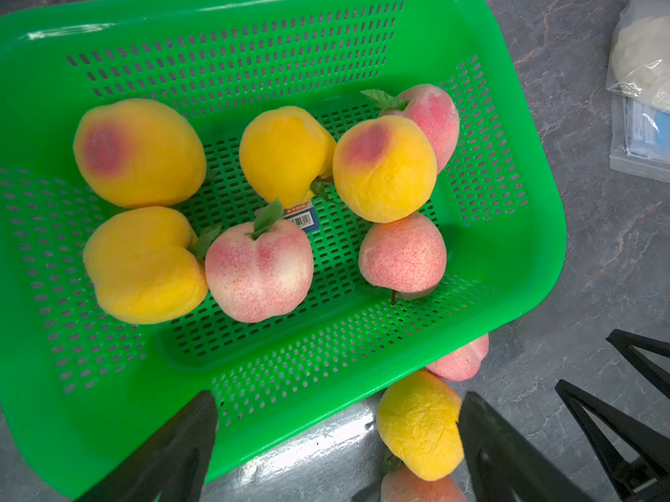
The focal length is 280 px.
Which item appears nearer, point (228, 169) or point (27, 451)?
point (27, 451)

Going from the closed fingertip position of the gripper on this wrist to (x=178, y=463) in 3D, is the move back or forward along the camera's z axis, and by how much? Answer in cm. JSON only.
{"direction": "back", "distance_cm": 1.7}

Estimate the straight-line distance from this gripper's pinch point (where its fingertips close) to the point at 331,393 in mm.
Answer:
85

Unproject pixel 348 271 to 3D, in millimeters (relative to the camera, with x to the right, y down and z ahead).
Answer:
(14, 18, 275)

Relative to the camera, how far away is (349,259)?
27.8cm

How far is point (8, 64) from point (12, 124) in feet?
0.099

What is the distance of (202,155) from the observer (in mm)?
214

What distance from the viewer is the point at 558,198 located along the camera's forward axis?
0.222 meters

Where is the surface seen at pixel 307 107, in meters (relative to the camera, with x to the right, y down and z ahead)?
(-0.028, -0.136, 0.283)

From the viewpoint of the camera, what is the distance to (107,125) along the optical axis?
174 millimetres

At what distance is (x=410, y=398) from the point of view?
0.222 metres

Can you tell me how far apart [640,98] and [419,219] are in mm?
406

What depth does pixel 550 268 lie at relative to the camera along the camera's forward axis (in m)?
0.218

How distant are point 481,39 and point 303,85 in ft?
0.503

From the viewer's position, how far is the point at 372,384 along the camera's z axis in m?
0.177

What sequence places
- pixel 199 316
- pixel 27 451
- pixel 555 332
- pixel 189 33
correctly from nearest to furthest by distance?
pixel 27 451 < pixel 189 33 < pixel 199 316 < pixel 555 332

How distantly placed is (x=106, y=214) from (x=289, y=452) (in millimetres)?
245

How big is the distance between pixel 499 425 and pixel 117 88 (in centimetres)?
27.7

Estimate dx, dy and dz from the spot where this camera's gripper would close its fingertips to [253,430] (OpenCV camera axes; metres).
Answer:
(-0.047, 0.048, 0.067)

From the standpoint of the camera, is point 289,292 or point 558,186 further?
point 558,186

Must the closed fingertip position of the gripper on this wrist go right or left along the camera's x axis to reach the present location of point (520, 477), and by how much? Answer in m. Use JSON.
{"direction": "right", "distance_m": 0.043}

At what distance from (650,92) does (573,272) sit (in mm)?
252

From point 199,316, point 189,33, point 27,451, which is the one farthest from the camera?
point 199,316

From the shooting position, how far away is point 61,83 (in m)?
0.177

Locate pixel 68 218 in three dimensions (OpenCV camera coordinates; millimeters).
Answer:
(-181, -20, 189)

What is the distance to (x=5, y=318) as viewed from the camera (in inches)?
5.42
